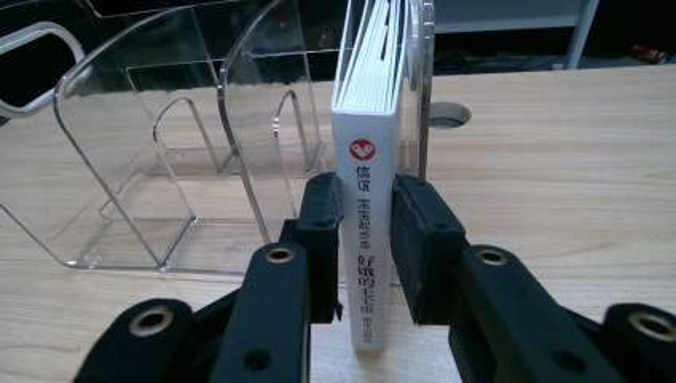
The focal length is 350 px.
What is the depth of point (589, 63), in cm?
175.2
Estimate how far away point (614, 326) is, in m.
0.057
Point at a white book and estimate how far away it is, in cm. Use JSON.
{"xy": [367, 136], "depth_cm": 8.7}
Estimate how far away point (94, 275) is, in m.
0.234
